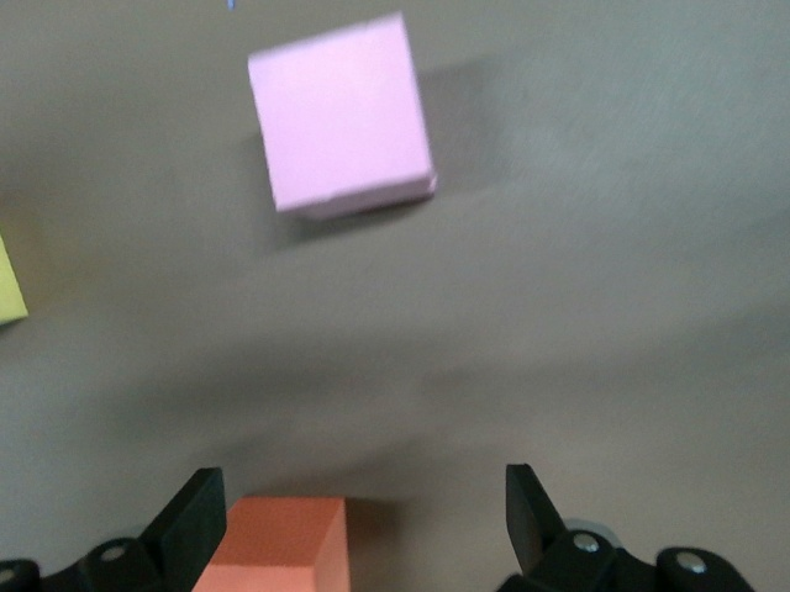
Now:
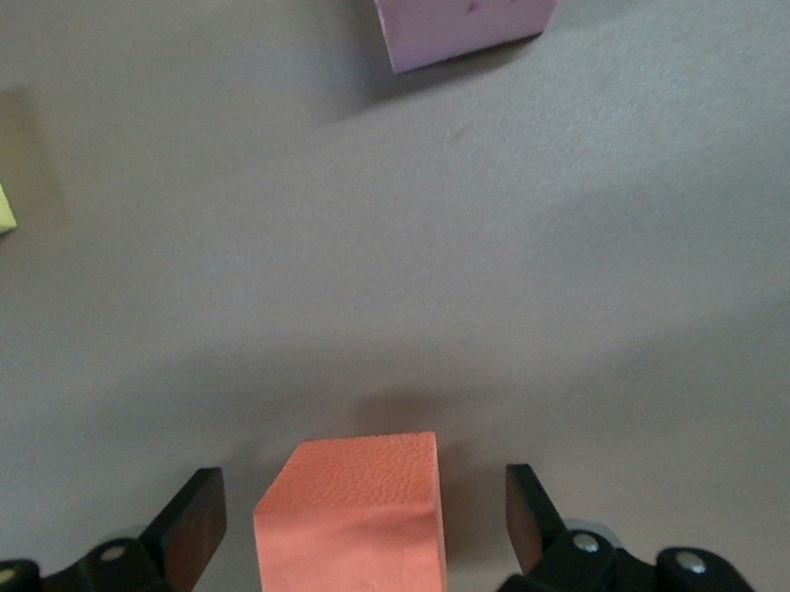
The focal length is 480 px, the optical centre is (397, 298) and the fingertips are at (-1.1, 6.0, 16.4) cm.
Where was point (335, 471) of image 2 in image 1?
[259, 529]
